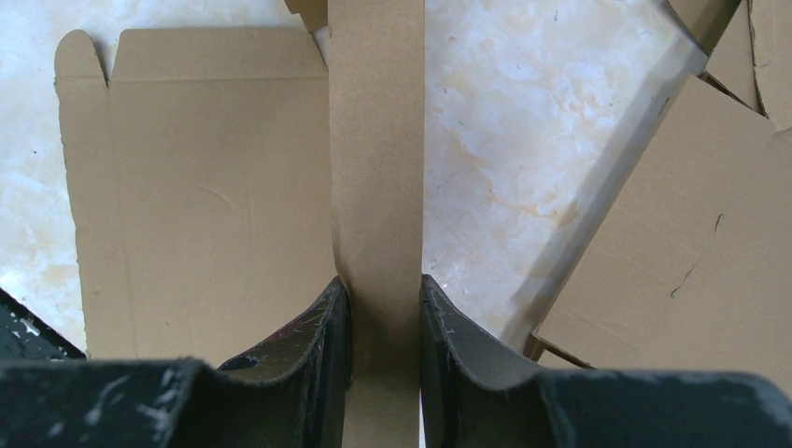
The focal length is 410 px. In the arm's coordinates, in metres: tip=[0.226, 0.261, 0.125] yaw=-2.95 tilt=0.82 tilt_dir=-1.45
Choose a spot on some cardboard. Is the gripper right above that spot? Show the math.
Cardboard: at (196, 149)
Going straight down, the gripper lands at: (385, 282)
Error right in the image ≈ -0.108 m
Error up in the image ≈ 0.062 m
Image right, in the arm's axes = (cos(yaw), sin(yaw)) = (cos(-2.95), sin(-2.95)) = (-0.982, -0.190)
Image up, in the arm's axes = (-sin(yaw), cos(yaw)) = (0.190, -0.982)
Move = error right × image right + error up × image up = -0.108 × (-0.982, -0.190) + 0.062 × (0.190, -0.982) = (0.118, -0.040) m
New position = tip + move = (0.226, 0.261) + (0.118, -0.040) = (0.344, 0.221) m
Length of the move = √(0.118² + (-0.040)²) = 0.125 m
Lined up (within 0.02 m)? 0.125 ≥ 0.02, so no
